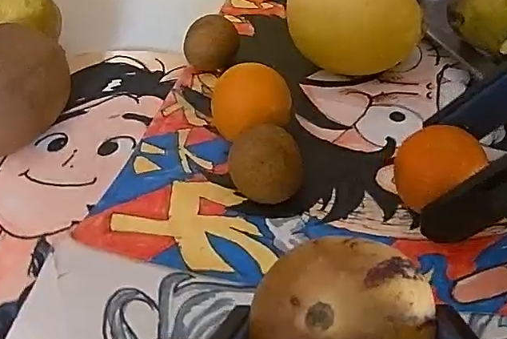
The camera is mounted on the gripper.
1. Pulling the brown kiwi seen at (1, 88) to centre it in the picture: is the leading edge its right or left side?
Right
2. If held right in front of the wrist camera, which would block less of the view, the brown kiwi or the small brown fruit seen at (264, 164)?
The small brown fruit
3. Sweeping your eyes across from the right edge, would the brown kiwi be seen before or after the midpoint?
After
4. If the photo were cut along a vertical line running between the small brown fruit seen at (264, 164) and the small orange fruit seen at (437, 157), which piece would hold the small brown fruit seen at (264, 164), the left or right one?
Left
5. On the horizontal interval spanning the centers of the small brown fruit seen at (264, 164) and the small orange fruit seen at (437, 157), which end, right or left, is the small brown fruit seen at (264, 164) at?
Left
